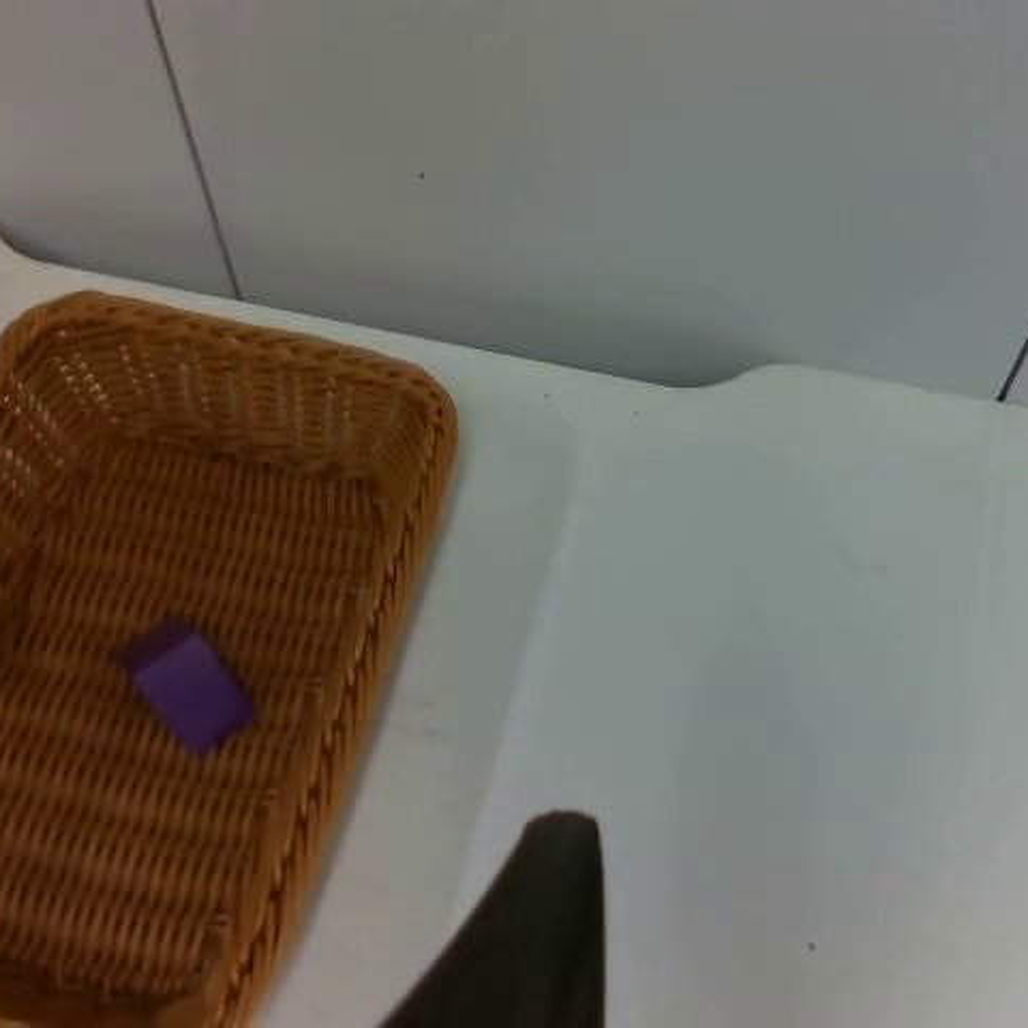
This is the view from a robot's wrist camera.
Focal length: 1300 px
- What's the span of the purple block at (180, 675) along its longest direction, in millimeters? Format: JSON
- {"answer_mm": 53}
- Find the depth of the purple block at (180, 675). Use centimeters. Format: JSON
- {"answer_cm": 51.5}
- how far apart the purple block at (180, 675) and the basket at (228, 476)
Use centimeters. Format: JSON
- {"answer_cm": 11.8}
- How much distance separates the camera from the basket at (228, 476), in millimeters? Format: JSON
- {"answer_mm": 599}
